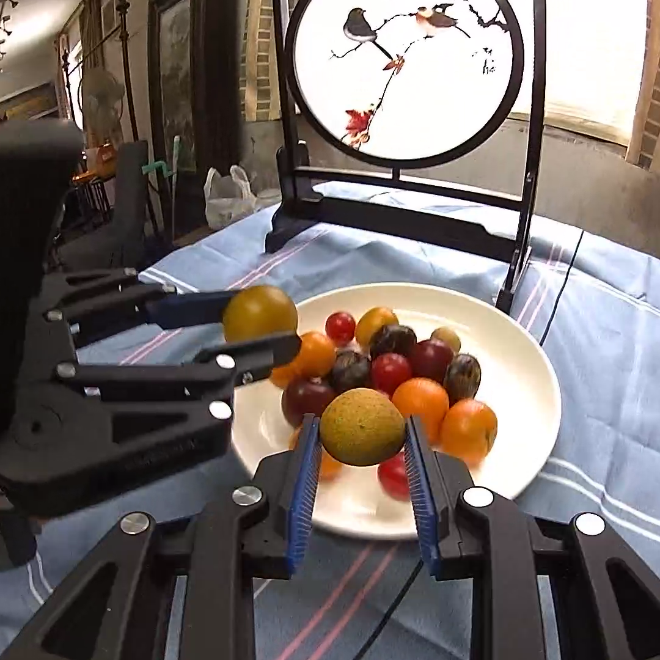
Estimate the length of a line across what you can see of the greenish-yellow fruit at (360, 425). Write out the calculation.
Actual size ~ 2.7 cm
Edges: (344, 393), (379, 463)
Size in the image = sqrt((379 - 344)**2 + (463 - 393)**2) = 78 px
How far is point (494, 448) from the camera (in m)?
0.247
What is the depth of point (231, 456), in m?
0.257
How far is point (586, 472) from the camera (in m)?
0.223
